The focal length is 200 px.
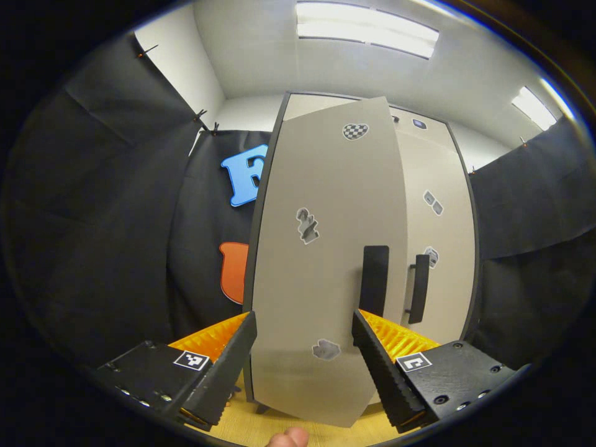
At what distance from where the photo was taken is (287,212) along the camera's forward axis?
325 millimetres

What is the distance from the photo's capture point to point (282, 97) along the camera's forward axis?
63.44 inches

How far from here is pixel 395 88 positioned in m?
1.297

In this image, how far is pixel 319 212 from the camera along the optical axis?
299mm

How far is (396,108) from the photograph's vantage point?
0.403 meters

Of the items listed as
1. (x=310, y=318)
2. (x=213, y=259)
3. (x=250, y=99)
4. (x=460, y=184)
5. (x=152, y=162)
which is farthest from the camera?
(x=250, y=99)

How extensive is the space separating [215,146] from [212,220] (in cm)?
48.4

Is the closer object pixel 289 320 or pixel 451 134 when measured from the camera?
pixel 289 320

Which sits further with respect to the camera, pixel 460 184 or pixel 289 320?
pixel 460 184

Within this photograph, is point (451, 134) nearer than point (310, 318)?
No

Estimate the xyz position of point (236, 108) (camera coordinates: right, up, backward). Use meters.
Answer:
(-0.633, 1.298, -1.602)

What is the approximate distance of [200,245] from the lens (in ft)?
2.529

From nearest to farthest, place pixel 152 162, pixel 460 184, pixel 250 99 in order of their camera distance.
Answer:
1. pixel 460 184
2. pixel 152 162
3. pixel 250 99

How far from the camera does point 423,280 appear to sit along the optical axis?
248mm

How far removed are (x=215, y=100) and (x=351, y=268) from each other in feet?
6.899

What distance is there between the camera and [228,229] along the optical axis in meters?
0.854

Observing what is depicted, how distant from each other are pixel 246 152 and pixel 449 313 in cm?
108.2

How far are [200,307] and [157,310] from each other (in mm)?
198

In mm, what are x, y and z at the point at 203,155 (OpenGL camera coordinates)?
(-498, 400, -896)

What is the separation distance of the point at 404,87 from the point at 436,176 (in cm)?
178.7

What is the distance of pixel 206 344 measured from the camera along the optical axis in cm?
8.4

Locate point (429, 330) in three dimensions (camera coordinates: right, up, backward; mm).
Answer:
(247, -235, -265)

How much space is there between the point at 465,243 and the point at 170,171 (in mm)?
1043
